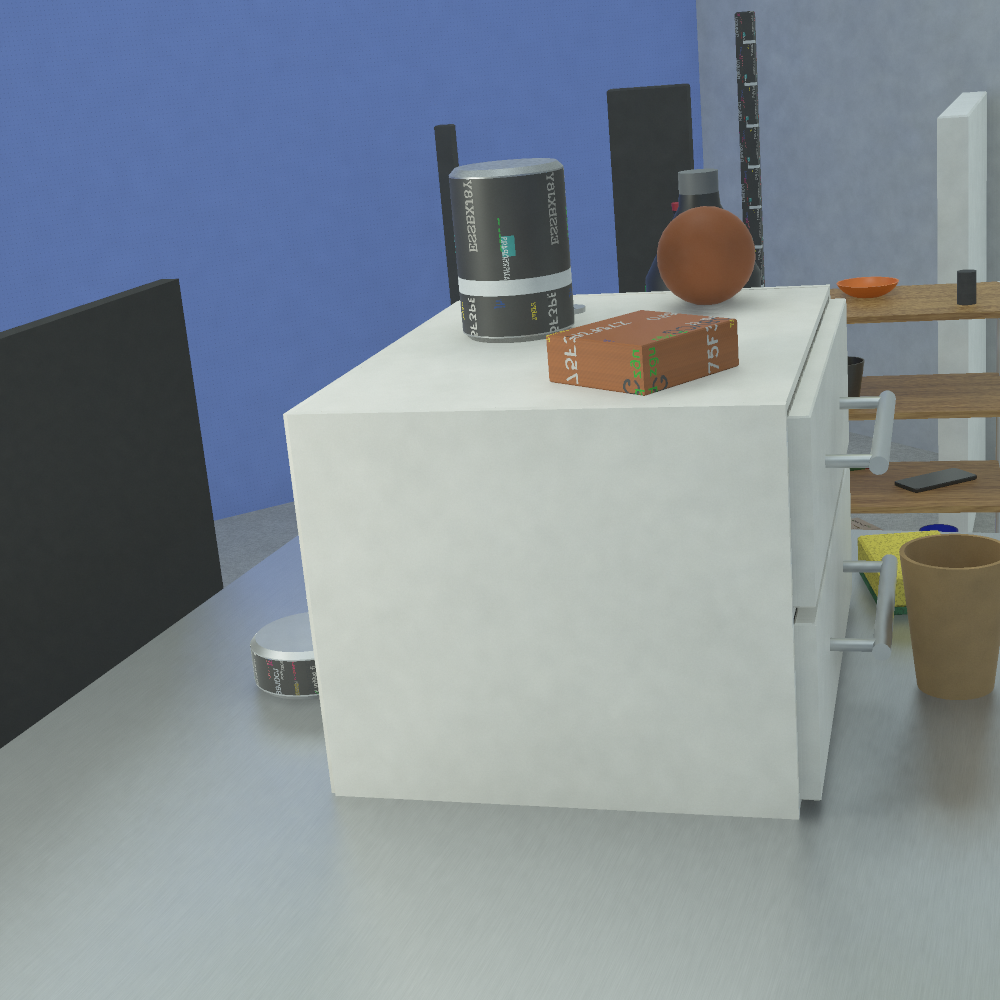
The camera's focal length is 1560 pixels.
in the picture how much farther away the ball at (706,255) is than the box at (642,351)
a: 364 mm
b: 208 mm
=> b
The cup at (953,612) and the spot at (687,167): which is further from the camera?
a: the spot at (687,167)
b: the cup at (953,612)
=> a
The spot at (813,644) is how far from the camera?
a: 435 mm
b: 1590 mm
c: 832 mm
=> c
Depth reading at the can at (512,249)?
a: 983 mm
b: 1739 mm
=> a
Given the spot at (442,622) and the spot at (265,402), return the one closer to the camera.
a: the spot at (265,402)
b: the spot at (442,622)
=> b
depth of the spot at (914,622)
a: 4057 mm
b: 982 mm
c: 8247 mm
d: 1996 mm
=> b
